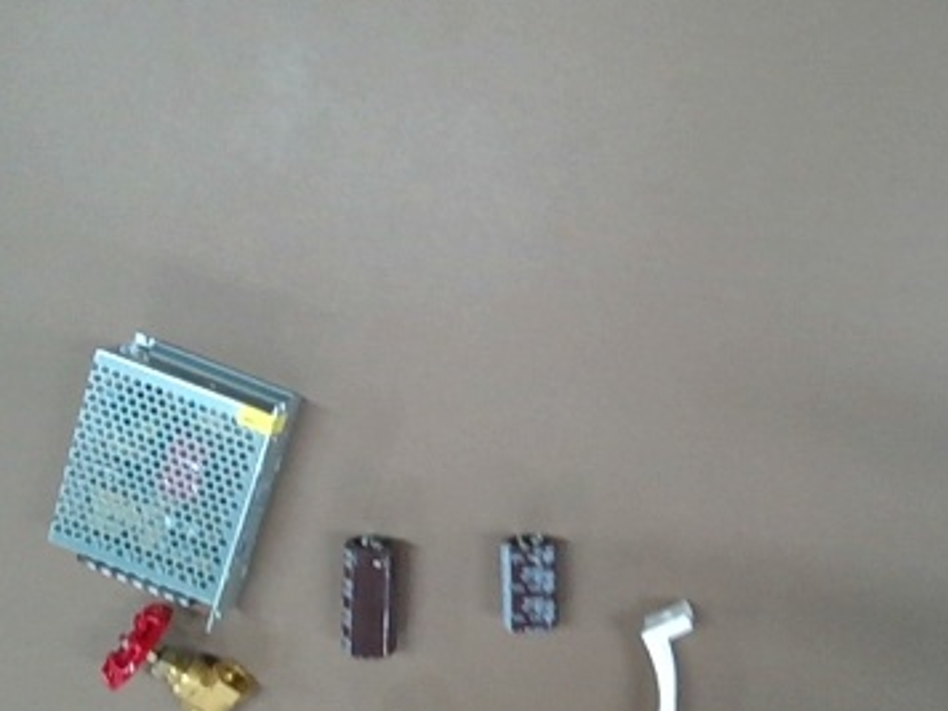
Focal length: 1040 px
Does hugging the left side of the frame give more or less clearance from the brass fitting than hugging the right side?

less

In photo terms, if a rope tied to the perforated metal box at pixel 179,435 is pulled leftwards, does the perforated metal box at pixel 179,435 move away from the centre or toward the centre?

away from the centre

